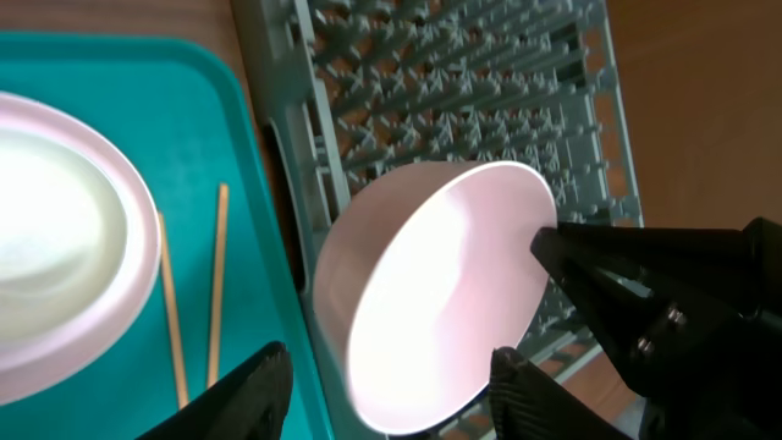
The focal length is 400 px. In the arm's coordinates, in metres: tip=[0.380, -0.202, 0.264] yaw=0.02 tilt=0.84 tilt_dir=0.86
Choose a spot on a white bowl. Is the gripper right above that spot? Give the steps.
White bowl: pixel (80, 234)
Where the gripper would land: (185, 298)
Offset right in the image ≈ -0.070 m
Offset up in the image ≈ 0.045 m
Image right, in the arm's axes = (cos(yaw), sin(yaw)) = (cos(0.02), sin(0.02)) = (1.000, 0.020)
Image up, in the arm's axes = (-sin(yaw), cos(yaw)) = (-0.020, 1.000)
Move = offset right × image right + offset up × image up = -0.070 × (1.000, 0.020) + 0.045 × (-0.020, 1.000) = (-0.071, 0.044) m
New position = tip + move = (0.380, -0.202) + (-0.071, 0.044) = (0.309, -0.158) m
Distance to move = √((-0.071)² + 0.044²) = 0.084 m
Lined up (within 0.02 m)? 0.084 ≥ 0.02, so no
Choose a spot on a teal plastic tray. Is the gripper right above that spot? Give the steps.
Teal plastic tray: pixel (144, 87)
Where the gripper would land: (185, 298)
Offset right in the image ≈ -0.041 m
Offset up in the image ≈ 0.162 m
Image right, in the arm's axes = (cos(yaw), sin(yaw)) = (cos(0.02), sin(0.02)) = (1.000, 0.020)
Image up, in the arm's axes = (-sin(yaw), cos(yaw)) = (-0.020, 1.000)
Move = offset right × image right + offset up × image up = -0.041 × (1.000, 0.020) + 0.162 × (-0.020, 1.000) = (-0.044, 0.161) m
New position = tip + move = (0.380, -0.202) + (-0.044, 0.161) = (0.336, -0.041) m
Distance to move = √((-0.044)² + 0.161²) = 0.167 m
Lined up (within 0.02 m)? 0.167 ≥ 0.02, so no
